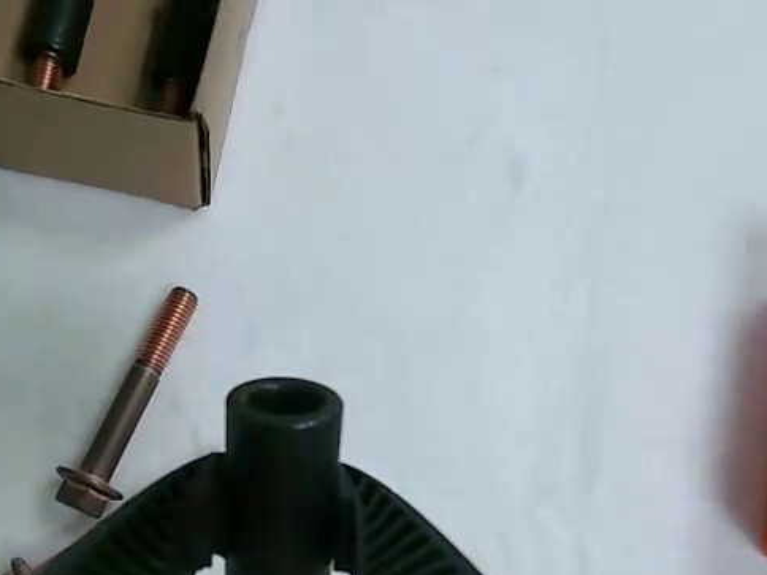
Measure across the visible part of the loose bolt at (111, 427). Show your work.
True span ≈ 6.7 cm
Edges: (79, 508), (158, 310)
Apparent span = sqrt((158 - 79)^2 + (508 - 310)^2) = 213 px
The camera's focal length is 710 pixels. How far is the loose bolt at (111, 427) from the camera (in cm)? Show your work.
Depth = focal length * true span / apparent span = 710 * 6.7 / 213 = 22.3 cm
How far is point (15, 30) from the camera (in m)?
0.246
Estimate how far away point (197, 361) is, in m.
0.229
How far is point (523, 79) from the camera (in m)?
0.261
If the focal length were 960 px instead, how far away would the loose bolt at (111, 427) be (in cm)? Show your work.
Depth = focal length * true span / apparent span = 960 * 6.7 / 213 = 30.2 cm
